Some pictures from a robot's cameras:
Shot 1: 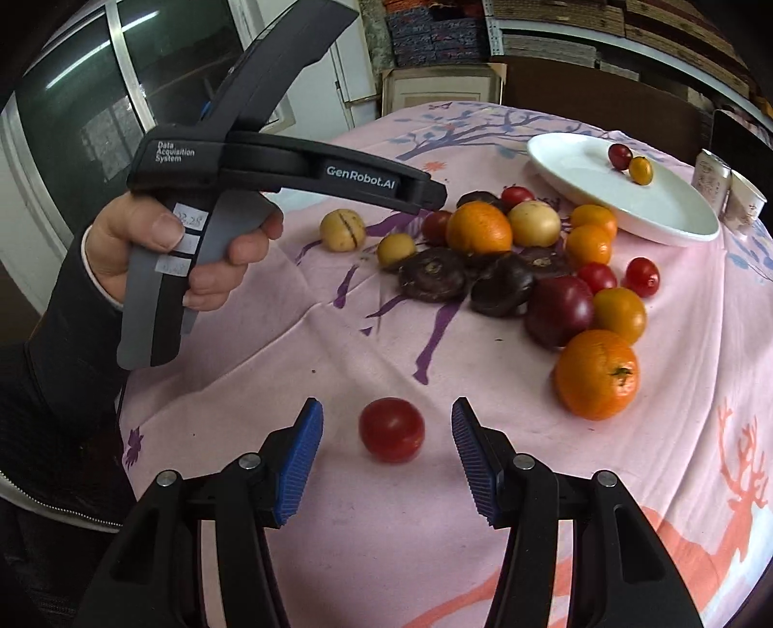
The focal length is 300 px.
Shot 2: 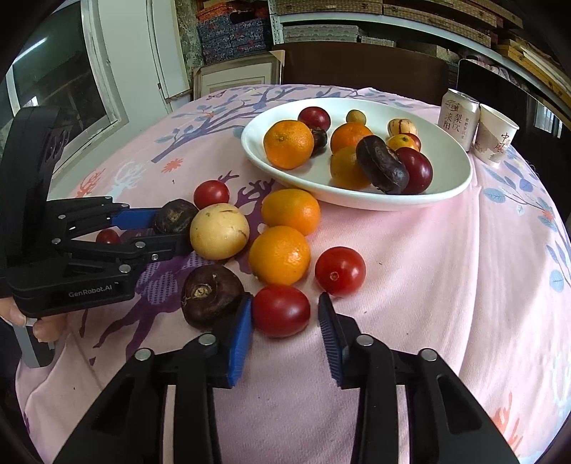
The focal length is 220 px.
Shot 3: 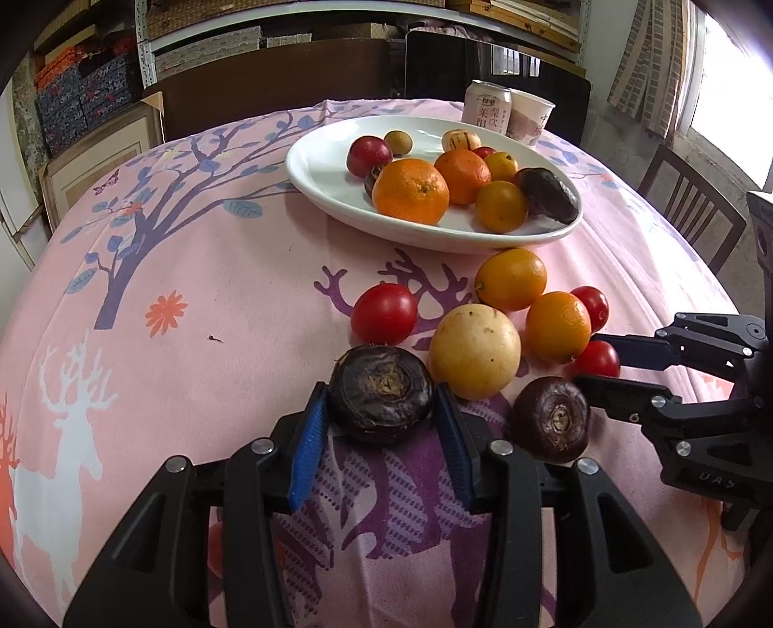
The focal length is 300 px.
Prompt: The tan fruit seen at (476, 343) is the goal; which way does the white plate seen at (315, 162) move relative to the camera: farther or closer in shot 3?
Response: closer

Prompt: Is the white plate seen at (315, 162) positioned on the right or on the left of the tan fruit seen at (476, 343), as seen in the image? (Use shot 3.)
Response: left

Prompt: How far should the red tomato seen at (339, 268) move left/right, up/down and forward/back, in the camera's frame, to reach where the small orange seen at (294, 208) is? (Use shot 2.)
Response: left 2.3 cm; up 3.5 cm; forward 2.2 cm

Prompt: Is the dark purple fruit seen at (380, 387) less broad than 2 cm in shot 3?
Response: no

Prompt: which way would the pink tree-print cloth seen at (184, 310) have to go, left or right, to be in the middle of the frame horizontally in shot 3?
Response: right

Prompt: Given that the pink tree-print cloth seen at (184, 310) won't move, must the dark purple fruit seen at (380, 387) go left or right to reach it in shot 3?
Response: left

